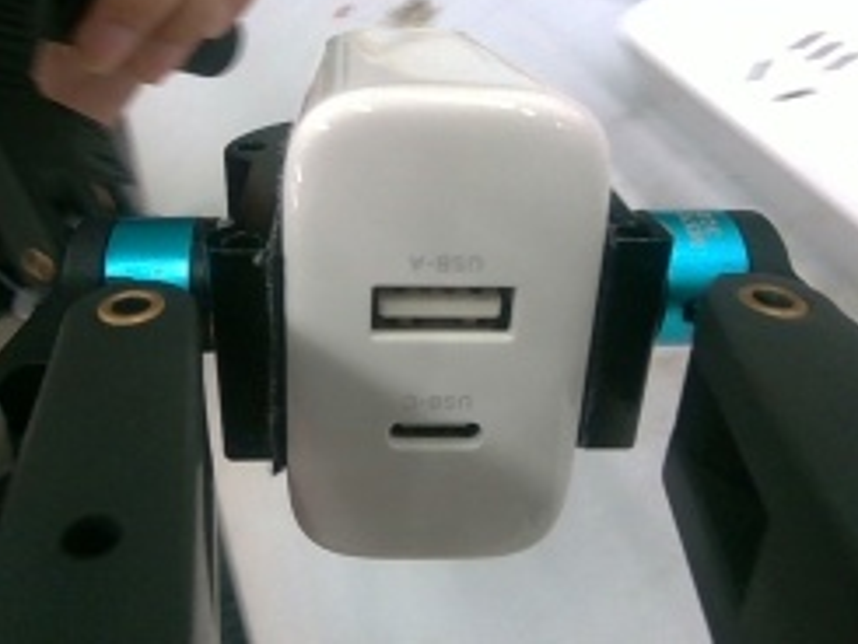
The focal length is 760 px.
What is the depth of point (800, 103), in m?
0.196
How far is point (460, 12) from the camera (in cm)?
35.6
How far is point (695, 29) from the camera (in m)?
0.230
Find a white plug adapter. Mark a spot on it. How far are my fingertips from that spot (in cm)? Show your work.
Where the fingertips would meet: at (405, 267), depth ≈ 11.2 cm
White plug adapter: at (446, 162), depth ≈ 7.7 cm
Ahead = object depth - fingertip depth = 7.7 - 11.2 = -3.5 cm
Right of the fingertips ≈ 0.1 cm
Down from the fingertips ≈ -1.3 cm
Distance = √(ahead² + right² + down²) = √((-3.5)² + 0.1² + (-1.3)²) = 3.7 cm
